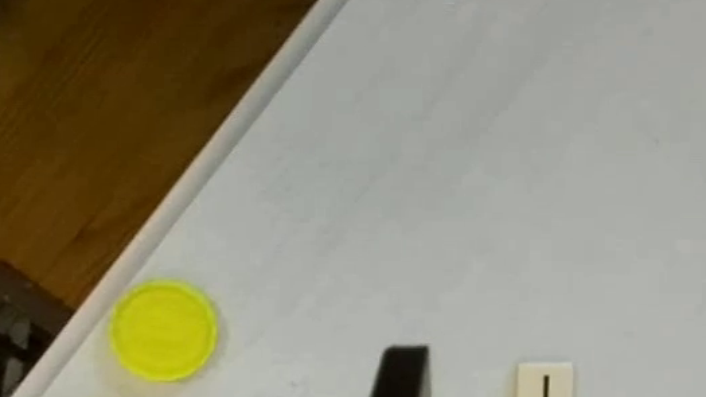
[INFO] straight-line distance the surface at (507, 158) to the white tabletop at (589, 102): 3 centimetres
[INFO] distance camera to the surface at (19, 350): 103 centimetres
